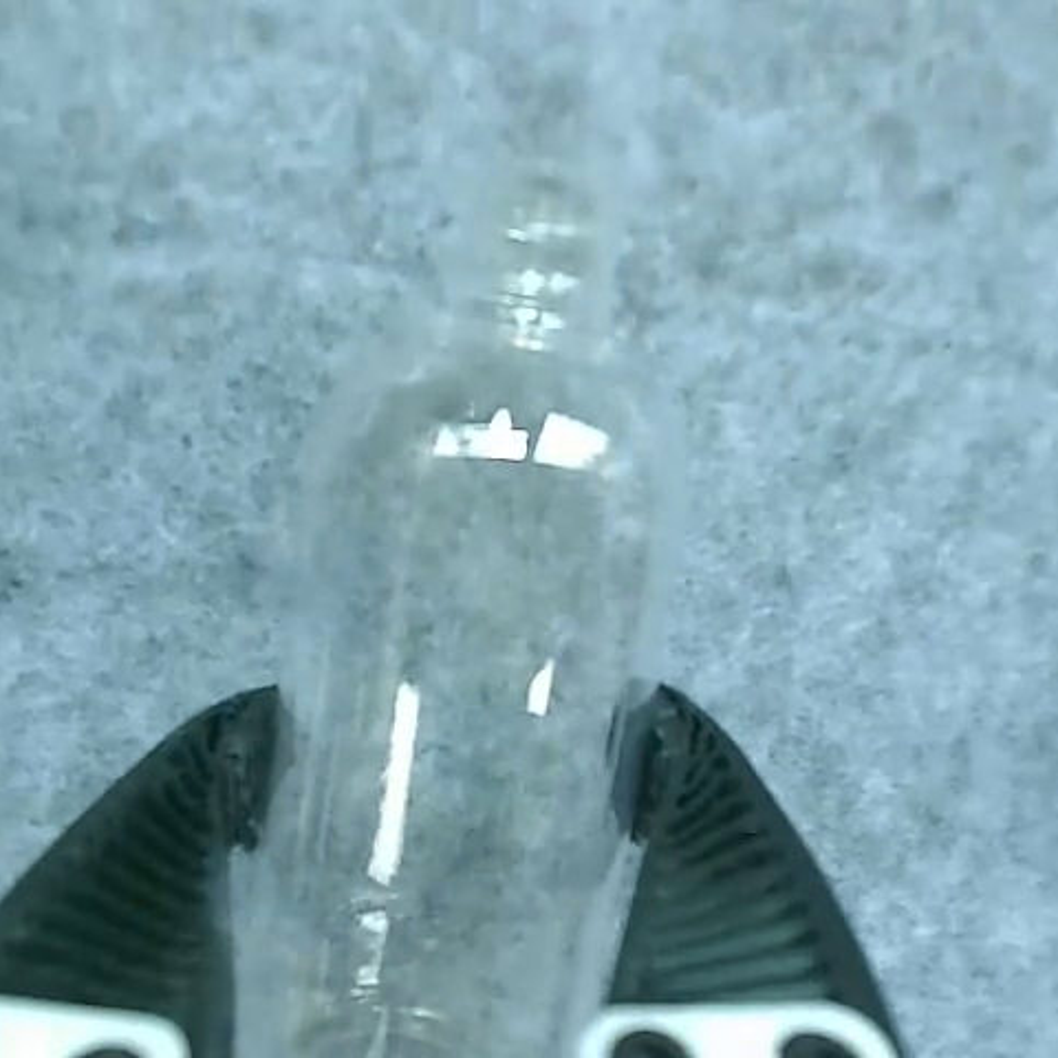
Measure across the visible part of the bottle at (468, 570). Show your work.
Real span ≈ 4.5 cm
Endpoints: (293, 547), (660, 596)
Span in pixels = √((660 - 293)² + (596 - 547)²) = 370 px
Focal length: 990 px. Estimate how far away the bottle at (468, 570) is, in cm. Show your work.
Distance from the camera = focal length · real span / span in pixels = 990 · 4.5 / 370 = 12.0 cm
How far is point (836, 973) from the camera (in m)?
0.080
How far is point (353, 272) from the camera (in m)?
0.114
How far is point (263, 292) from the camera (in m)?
0.114
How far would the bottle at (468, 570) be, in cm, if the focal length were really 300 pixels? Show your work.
Distance from the camera = focal length · real span / span in pixels = 300 · 4.5 / 370 = 3.6 cm
